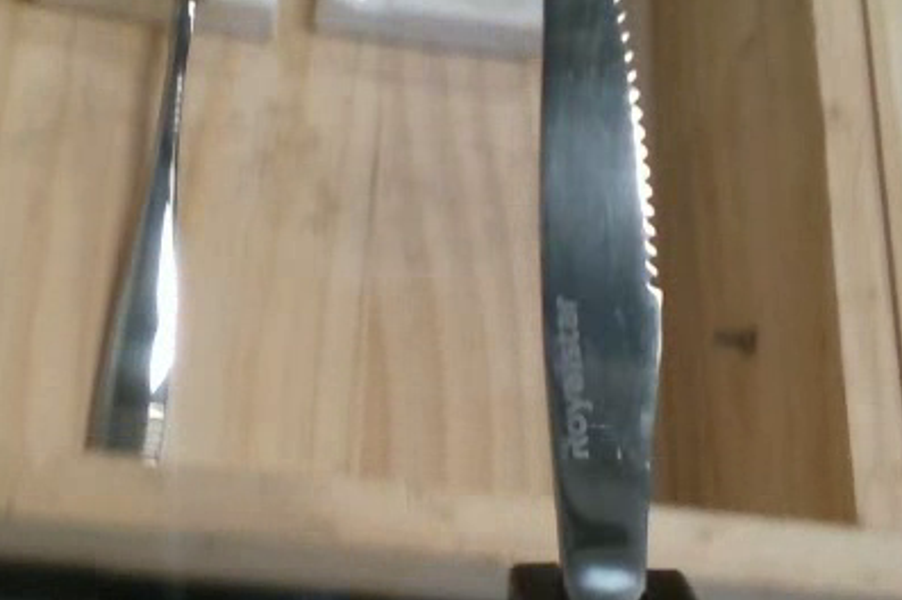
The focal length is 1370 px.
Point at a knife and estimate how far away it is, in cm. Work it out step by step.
Location: (600, 276)
Endpoints: (541, 259), (652, 256)
Size in the image = √((652 - 541)² + (259 - 256)²) = 111 px
Actual size ≈ 1.4 cm
Distance from the camera = focal length × actual size / size in the image = 1370 × 1.4 / 111 = 17.3 cm
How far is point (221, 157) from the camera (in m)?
0.423
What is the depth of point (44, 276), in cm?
40.0
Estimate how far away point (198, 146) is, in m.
0.423
